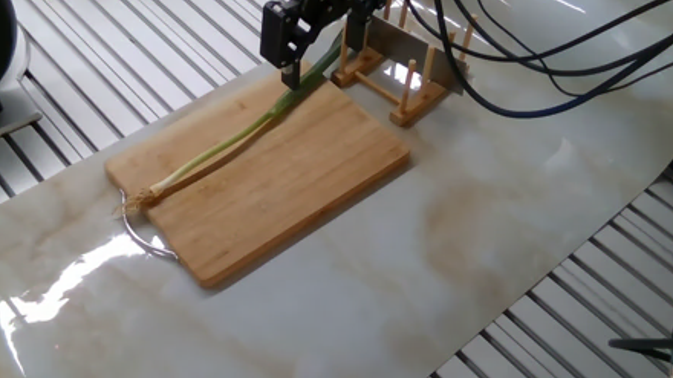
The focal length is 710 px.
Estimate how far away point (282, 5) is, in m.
0.639
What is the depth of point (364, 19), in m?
0.723
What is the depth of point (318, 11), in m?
0.661
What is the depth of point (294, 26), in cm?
67.7
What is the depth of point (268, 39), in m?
0.670
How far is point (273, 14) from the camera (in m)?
0.640
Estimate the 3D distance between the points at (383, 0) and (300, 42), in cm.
11.2
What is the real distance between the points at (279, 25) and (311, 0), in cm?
3.9
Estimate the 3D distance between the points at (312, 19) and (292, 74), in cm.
6.2
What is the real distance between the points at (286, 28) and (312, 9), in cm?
3.3
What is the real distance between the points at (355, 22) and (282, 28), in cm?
12.2
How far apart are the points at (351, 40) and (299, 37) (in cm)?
10.0
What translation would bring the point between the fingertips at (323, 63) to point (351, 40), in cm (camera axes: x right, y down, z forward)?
3.0, -2.7, 1.2
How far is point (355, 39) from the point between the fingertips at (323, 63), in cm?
4.4
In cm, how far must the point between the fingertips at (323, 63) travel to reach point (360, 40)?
4.5
